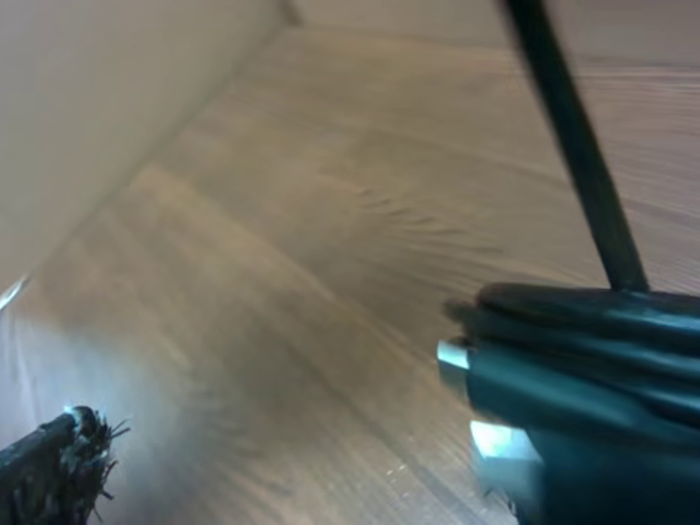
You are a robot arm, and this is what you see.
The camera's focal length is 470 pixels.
camera-nearest of the spot at column 38, row 285 and the spot at column 451, row 28 = spot at column 451, row 28
the spot at column 153, row 328 camera depth (cm) = 58.2
line length the spot at column 451, row 28 to the spot at column 527, row 247 (cm) = 36.7
camera proximity the spot at column 527, row 247 vs the spot at column 632, row 73 = spot at column 527, row 247
